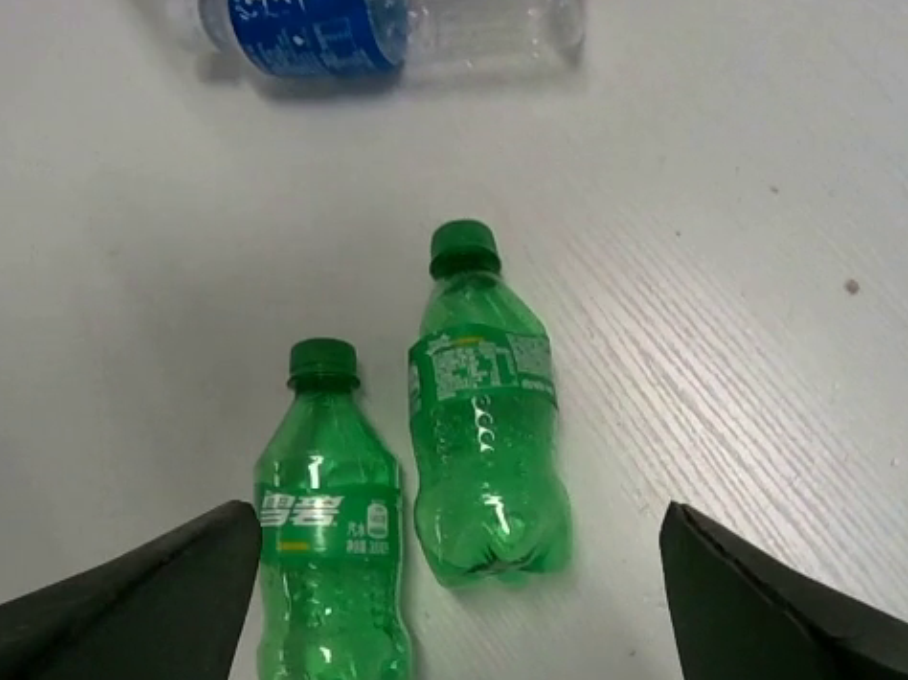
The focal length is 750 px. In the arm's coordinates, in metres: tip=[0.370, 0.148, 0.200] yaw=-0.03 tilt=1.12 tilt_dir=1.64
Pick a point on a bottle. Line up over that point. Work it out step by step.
Bottle: pixel (334, 646)
Spot straight below the gripper: (553, 562)
Error right in the image: about -0.084 m
Error up in the image: about -0.032 m
Image right, in the arm's axes = (cos(yaw), sin(yaw)) = (cos(-0.03), sin(-0.03)) = (1.000, -0.030)
Image up, in the arm's axes = (-sin(yaw), cos(yaw)) = (0.030, 1.000)
Move = error right * image right + error up * image up = -0.084 * (1.000, -0.030) + (-0.032) * (0.030, 1.000) = (-0.085, -0.029) m
Goal = tip + move = (0.370, 0.148) + (-0.085, -0.029) = (0.285, 0.119) m
Distance to move = sqrt((-0.085)^2 + (-0.029)^2) = 0.090 m
Lined up already (within 0.02 m)? 0.090 >= 0.02, so no
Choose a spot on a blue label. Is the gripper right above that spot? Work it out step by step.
Blue label: pixel (301, 20)
Spot straight below the gripper: (553, 562)
Error right in the image: about -0.113 m
Error up in the image: about 0.249 m
Image right, in the arm's axes = (cos(yaw), sin(yaw)) = (cos(-0.03), sin(-0.03)) = (1.000, -0.030)
Image up, in the arm's axes = (-sin(yaw), cos(yaw)) = (0.030, 1.000)
Move = error right * image right + error up * image up = -0.113 * (1.000, -0.030) + 0.249 * (0.030, 1.000) = (-0.106, 0.252) m
Goal = tip + move = (0.370, 0.148) + (-0.106, 0.252) = (0.264, 0.400) m
Distance to move = sqrt((-0.106)^2 + 0.252^2) = 0.273 m
Lined up (within 0.02 m)? 0.273 >= 0.02, so no
